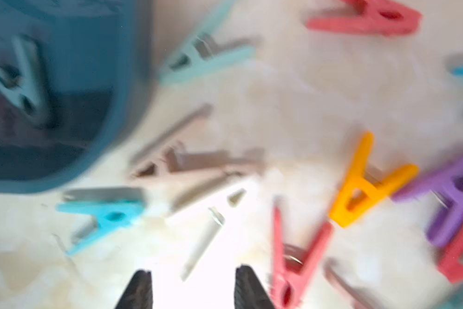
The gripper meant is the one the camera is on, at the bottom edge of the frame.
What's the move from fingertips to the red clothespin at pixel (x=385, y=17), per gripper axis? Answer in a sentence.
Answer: To touch the red clothespin at pixel (x=385, y=17), the robot must shift its gripper 10.4 centimeters right, 5.4 centimeters up and 11.5 centimeters forward.
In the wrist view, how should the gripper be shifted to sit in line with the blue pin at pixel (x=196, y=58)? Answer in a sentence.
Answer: The sideways and vertical offset from the gripper's axis to the blue pin at pixel (x=196, y=58) is 0.1 centimeters left and 3.2 centimeters up.
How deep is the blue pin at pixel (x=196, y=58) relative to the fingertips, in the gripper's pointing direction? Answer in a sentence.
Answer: The fingertips would come level with the blue pin at pixel (x=196, y=58) after a forward move of 11.6 centimeters.
